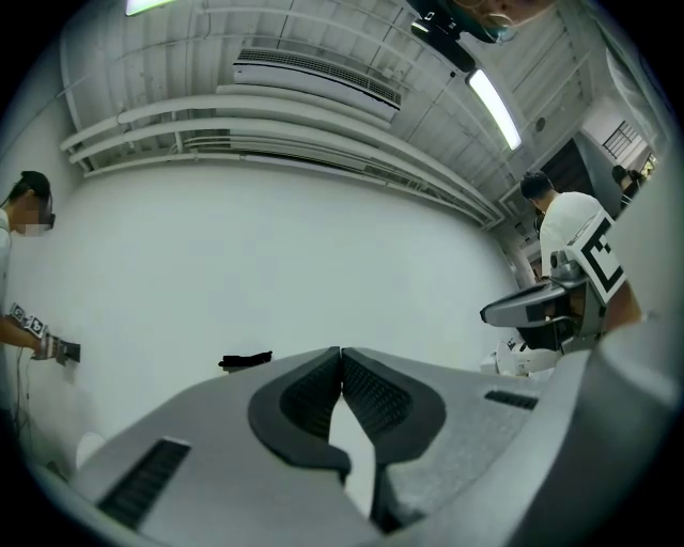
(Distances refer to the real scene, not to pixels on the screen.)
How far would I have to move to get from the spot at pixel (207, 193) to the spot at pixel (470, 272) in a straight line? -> 266.3cm
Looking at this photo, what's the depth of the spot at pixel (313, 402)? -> 7.4cm
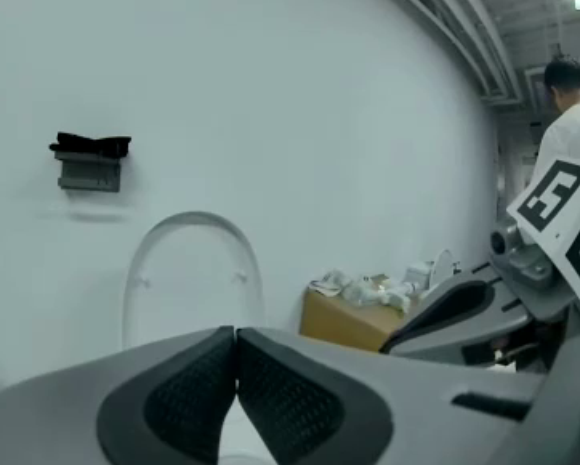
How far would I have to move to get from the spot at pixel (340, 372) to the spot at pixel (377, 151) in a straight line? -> 134.0cm
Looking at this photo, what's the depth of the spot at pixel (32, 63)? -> 35.1cm
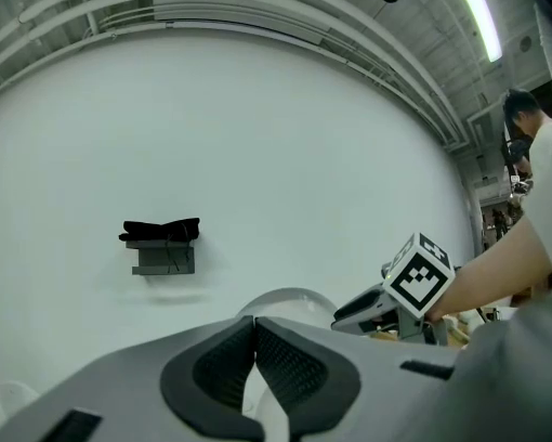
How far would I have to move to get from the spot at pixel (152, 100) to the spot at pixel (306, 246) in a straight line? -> 90.1cm
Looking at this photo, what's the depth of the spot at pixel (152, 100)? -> 51.0cm
